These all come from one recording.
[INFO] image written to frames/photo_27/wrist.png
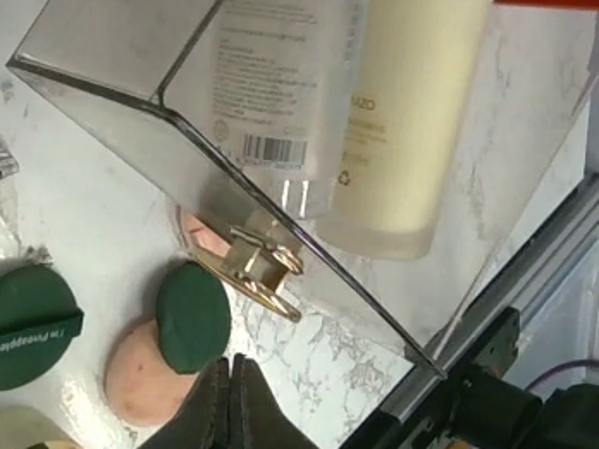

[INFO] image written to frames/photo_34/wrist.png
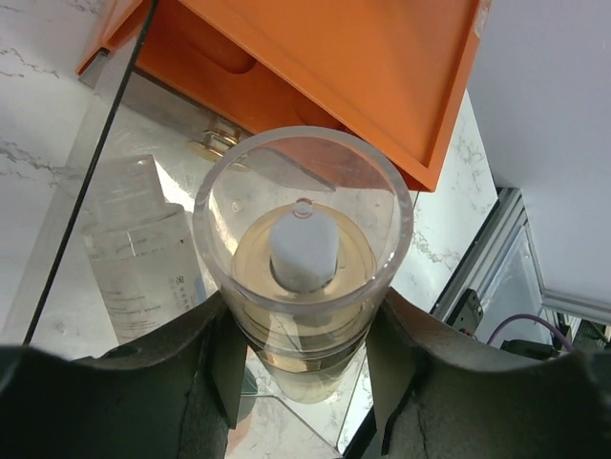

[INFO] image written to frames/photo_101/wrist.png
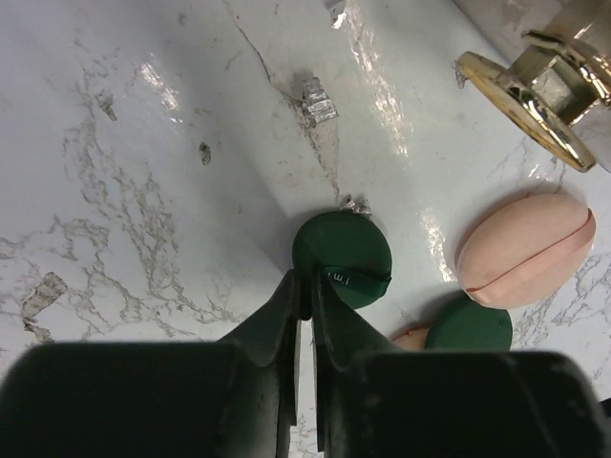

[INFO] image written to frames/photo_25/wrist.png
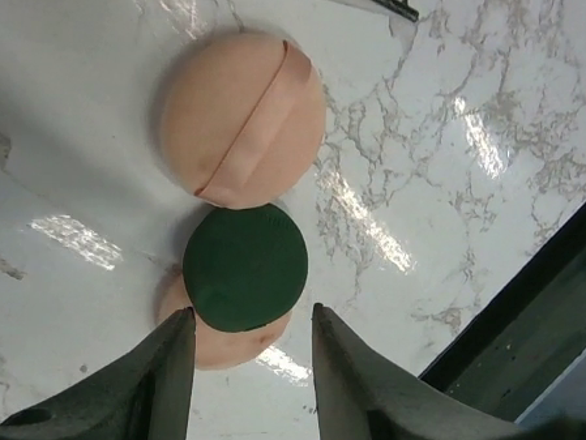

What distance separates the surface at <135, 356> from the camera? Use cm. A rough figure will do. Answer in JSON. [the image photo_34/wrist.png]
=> {"value_cm": 7}
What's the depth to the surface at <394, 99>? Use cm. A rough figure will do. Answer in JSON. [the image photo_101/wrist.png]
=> {"value_cm": 12}
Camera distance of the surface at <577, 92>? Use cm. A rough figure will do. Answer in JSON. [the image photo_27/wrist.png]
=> {"value_cm": 62}
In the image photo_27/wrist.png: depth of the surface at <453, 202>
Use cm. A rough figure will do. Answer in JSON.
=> {"value_cm": 50}
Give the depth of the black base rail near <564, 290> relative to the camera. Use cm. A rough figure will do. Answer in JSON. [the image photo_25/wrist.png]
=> {"value_cm": 36}
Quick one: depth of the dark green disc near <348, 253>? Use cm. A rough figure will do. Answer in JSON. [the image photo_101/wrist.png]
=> {"value_cm": 14}
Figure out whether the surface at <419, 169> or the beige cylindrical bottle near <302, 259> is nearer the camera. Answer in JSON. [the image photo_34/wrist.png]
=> {"value": "beige cylindrical bottle near <302, 259>"}
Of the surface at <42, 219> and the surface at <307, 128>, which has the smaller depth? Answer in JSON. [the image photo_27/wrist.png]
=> {"value": "surface at <307, 128>"}
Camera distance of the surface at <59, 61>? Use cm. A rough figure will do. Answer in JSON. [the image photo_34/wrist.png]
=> {"value_cm": 21}
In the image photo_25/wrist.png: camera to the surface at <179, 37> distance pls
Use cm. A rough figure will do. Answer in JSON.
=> {"value_cm": 16}
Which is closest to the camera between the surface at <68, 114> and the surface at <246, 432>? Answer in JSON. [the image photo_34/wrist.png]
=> {"value": "surface at <68, 114>"}
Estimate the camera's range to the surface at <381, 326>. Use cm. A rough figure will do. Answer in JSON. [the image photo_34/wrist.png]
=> {"value_cm": 10}
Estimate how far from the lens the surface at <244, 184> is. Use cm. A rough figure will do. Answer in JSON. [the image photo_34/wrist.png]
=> {"value_cm": 10}
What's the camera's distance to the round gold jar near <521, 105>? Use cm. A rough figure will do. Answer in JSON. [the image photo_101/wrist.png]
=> {"value_cm": 8}
